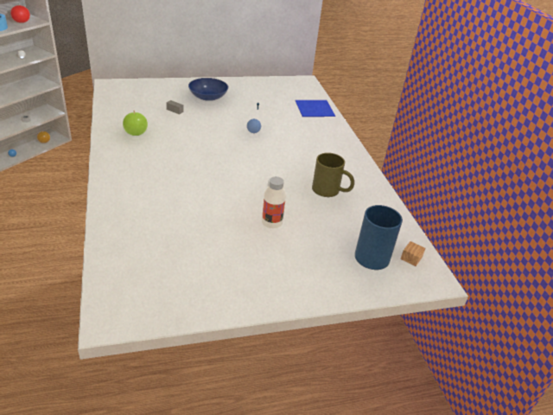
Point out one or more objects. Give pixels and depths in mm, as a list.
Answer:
- bottle (274, 203): 1074 mm
- mug (377, 238): 993 mm
- block (412, 253): 1050 mm

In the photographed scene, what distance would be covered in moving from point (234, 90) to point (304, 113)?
24.9cm

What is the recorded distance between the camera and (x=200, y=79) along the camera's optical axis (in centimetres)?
159.3

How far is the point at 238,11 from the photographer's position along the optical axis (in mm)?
1633

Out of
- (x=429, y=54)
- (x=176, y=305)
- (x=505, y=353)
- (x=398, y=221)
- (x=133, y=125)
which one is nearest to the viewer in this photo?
(x=176, y=305)

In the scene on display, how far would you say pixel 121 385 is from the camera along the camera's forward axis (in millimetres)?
1712

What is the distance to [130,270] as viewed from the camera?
0.98m

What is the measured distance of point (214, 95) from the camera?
151.5 centimetres

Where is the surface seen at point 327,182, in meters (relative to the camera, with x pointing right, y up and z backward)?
(0.118, 0.057, -1.197)

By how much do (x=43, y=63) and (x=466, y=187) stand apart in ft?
7.08

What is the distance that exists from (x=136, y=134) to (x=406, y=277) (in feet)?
2.51

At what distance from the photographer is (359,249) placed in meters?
1.04

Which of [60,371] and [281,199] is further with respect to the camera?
[60,371]

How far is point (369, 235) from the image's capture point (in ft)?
3.28

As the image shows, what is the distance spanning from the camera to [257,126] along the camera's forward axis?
4.603 ft

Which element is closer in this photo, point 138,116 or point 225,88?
point 138,116

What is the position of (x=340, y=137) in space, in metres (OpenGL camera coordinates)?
(0.180, 0.197, -1.455)

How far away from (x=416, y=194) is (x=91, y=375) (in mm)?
1279
